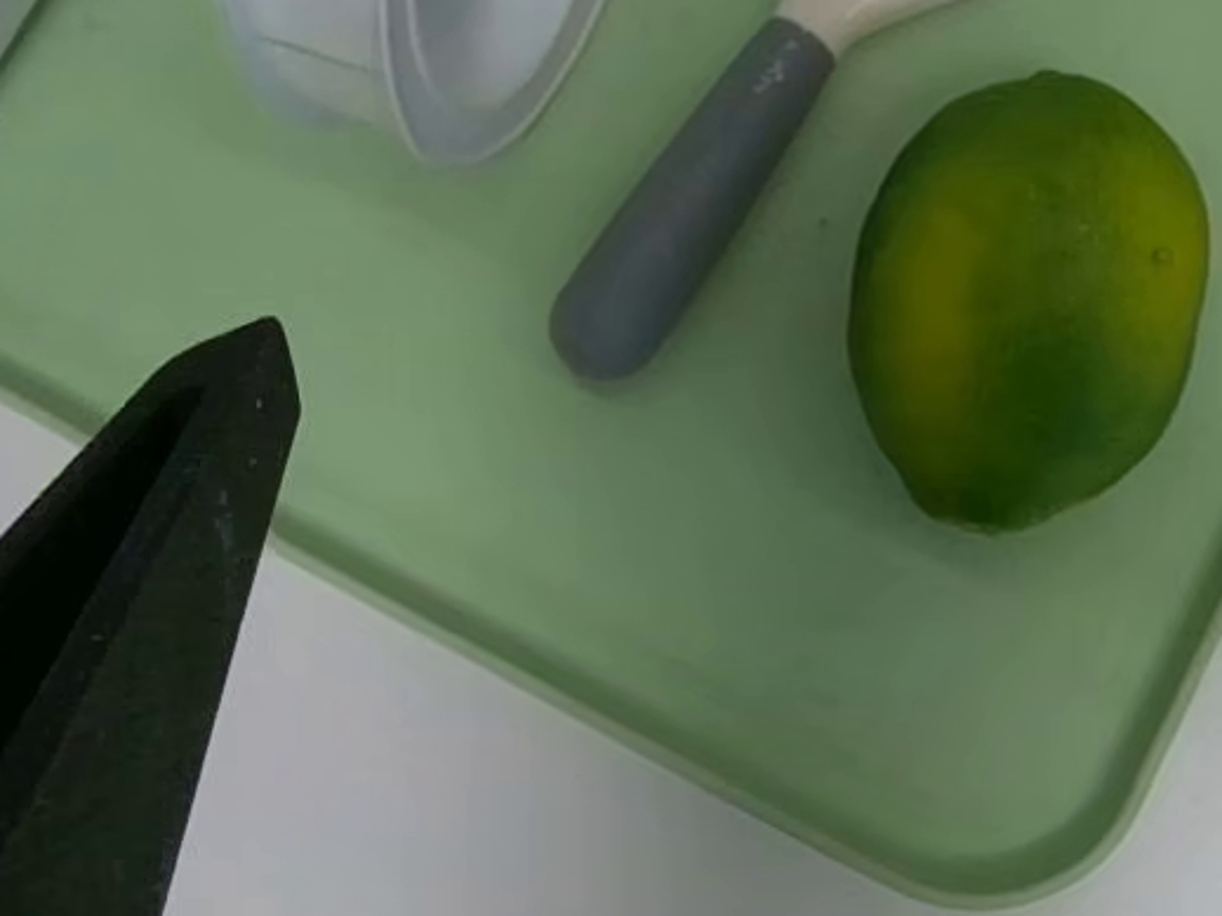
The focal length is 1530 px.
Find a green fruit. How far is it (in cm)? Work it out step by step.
Pixel: (1037, 229)
Edge pixels: (979, 530), (1070, 75)
Span in the image = sqrt((1070 - 979)**2 + (530 - 75)**2) = 464 px
True span ~ 8.2 cm
Depth = focal length * true span / span in the image = 1530 * 8.2 / 464 = 27.0 cm
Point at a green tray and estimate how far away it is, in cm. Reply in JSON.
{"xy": [900, 676], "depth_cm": 31.3}
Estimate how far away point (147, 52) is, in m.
0.36
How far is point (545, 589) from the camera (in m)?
0.33
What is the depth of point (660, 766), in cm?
31.9
